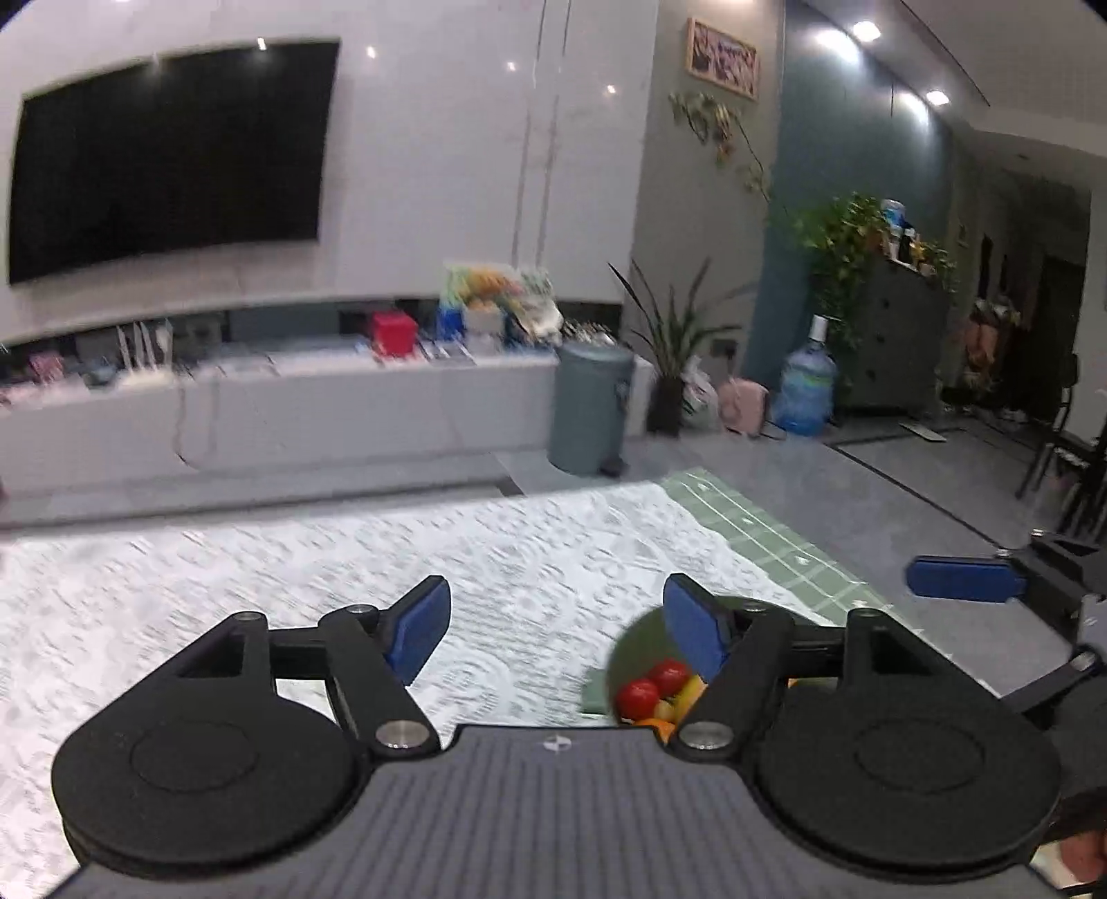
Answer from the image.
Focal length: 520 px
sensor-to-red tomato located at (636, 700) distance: 31.6 centimeters
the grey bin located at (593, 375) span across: 23.0 centimeters
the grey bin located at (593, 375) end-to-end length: 42.0 centimeters
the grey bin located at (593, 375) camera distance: 155.2 centimeters
